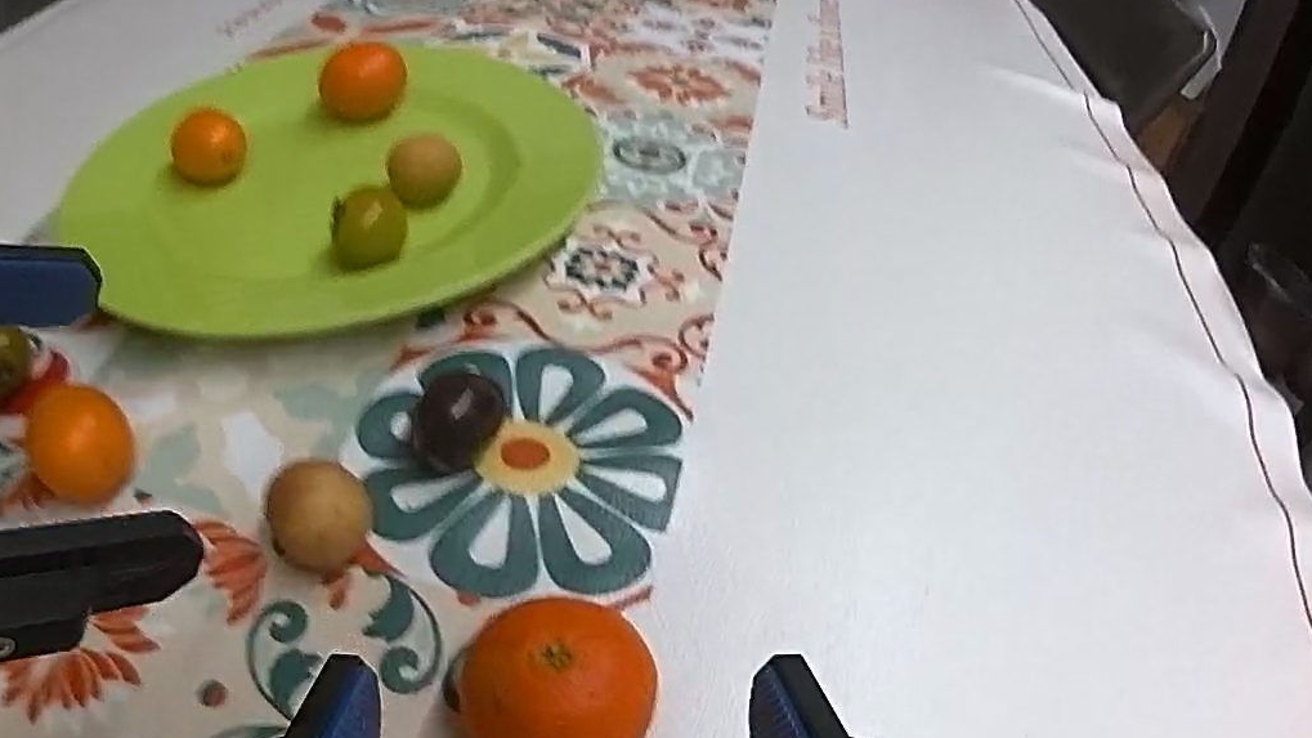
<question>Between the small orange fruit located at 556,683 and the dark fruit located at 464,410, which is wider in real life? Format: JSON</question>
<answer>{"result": "small orange fruit"}</answer>
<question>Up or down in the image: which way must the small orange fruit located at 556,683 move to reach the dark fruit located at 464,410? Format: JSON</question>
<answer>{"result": "up"}</answer>
